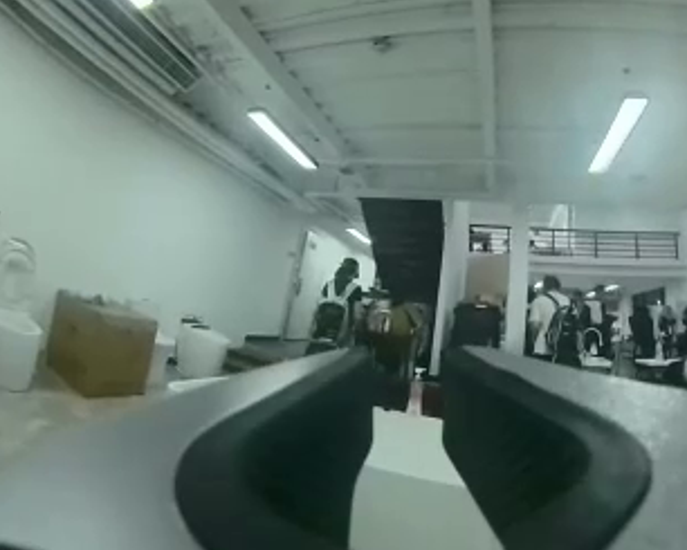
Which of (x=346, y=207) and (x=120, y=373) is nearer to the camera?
(x=120, y=373)

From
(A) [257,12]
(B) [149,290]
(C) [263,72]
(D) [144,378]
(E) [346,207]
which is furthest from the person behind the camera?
(E) [346,207]

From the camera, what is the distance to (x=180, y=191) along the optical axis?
381.3 centimetres

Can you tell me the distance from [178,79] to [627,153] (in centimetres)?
455.7

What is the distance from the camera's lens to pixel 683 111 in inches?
68.78

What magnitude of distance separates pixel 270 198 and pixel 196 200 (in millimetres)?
1419

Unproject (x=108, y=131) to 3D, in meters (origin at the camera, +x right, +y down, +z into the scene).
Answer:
(-2.331, -1.235, 2.867)

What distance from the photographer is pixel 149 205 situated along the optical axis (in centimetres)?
350.8

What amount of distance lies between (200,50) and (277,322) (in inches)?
174.92

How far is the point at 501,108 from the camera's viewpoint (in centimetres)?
251.0

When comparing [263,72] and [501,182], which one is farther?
[501,182]

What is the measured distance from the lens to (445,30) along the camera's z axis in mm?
1775

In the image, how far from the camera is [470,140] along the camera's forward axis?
10.405 ft

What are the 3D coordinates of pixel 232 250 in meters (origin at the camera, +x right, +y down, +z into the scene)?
(-1.545, -0.307, 4.767)

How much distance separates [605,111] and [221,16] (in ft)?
10.391

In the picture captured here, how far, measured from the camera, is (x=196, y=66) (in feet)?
8.381

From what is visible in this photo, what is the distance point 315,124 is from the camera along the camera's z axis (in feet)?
10.305

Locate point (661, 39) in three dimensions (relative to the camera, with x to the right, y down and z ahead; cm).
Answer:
(201.9, -141.3, 121.7)

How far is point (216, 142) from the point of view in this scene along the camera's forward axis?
11.795 feet

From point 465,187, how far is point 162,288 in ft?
13.055

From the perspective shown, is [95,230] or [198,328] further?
[198,328]

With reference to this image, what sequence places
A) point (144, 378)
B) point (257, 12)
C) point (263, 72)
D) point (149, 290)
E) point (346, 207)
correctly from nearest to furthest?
point (257, 12) < point (263, 72) < point (144, 378) < point (149, 290) < point (346, 207)

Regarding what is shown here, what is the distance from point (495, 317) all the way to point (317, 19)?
3707mm
